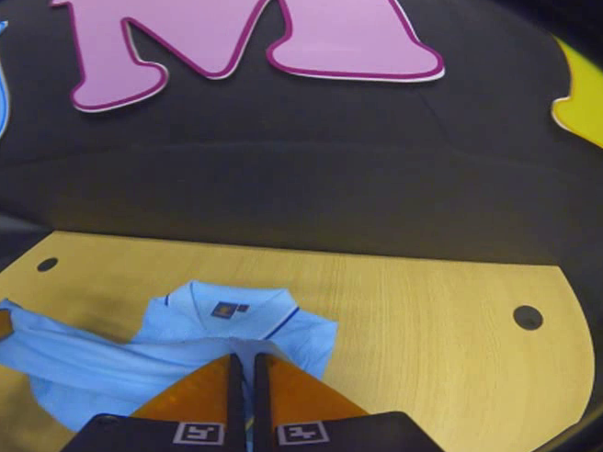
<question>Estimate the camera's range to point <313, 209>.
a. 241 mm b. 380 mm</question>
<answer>b.</answer>
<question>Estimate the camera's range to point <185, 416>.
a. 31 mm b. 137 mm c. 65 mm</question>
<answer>c.</answer>
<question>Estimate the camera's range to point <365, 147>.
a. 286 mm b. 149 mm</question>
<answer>a.</answer>
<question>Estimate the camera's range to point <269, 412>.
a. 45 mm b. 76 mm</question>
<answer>b.</answer>
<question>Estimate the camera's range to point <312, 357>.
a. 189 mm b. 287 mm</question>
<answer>b.</answer>
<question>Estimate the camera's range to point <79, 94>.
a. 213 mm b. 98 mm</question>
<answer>a.</answer>
